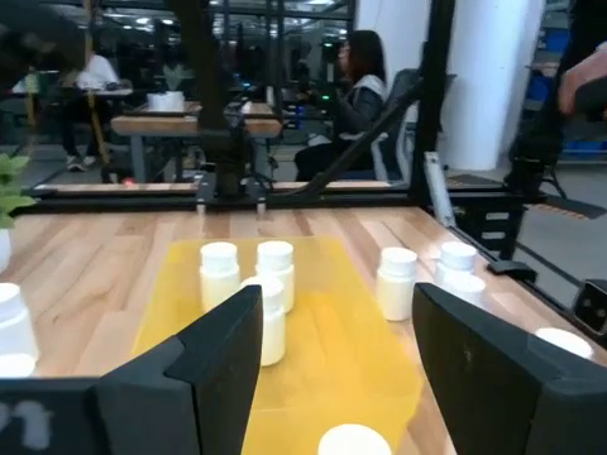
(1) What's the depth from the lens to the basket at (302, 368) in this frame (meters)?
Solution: 0.36 meters
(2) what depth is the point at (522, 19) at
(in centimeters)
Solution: 355 centimeters
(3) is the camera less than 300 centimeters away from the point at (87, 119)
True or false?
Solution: false
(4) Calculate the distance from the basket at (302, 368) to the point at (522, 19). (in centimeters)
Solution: 419 centimeters
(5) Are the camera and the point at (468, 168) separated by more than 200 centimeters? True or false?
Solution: true
